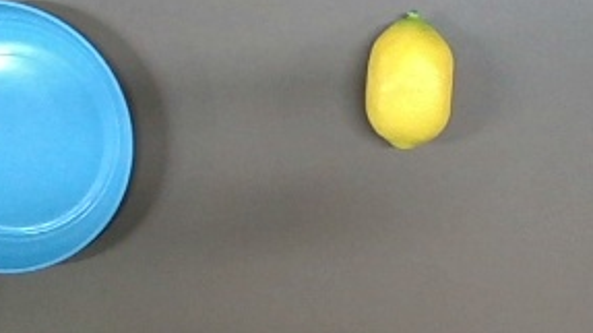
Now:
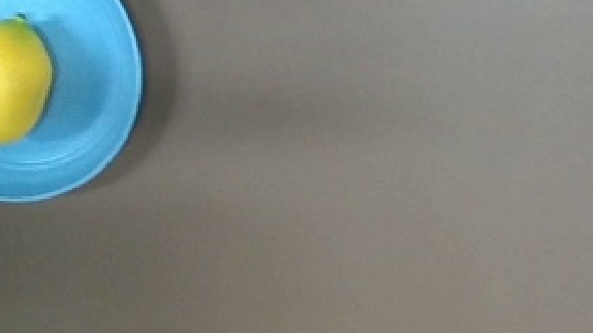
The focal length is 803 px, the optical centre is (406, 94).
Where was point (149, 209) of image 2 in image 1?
[155, 267]
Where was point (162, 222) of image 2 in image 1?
[169, 278]
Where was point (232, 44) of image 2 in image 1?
[218, 90]
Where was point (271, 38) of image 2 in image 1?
[255, 79]
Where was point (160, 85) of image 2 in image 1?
[152, 140]
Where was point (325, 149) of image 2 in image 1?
[321, 183]
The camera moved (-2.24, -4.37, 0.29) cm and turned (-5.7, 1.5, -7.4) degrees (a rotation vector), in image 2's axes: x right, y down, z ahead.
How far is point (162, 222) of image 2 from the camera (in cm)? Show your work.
In image 1: (169, 278)
Lens distortion: small
Without the rotation = (169, 278) rotated by (5.7, -1.5, 7.4) degrees = (133, 164)
Disparity in y = 164 - 222 = -58 px
Pixels from centre = 164 - 94 = 70 px
Depth = (focal length · move down - pixels from centre · move ahead) / disparity = (803 · (-4.37) - 70 · 0.29) / (-58) = (-3509.11 - 20.3) / (-58) = -3529.41 / (-58) = 60.9 cm
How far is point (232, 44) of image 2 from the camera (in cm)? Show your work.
In image 1: (218, 90)
Lens distortion: small
Without the rotation = (218, 90) rotated by (5.7, -1.5, 7.4) degrees = (202, -16)
Disparity in y = -16 - 44 = -60 px
Pixels from centre = -16 - 94 = -110 px
Depth = (focal length · move down - pixels from centre · move ahead) / disparity = (803 · (-4.37) - (-110) · 0.29) / (-60) = (-3509.11 - (-31.9)) / (-60) = -3477.21 / (-60) = 58.0 cm
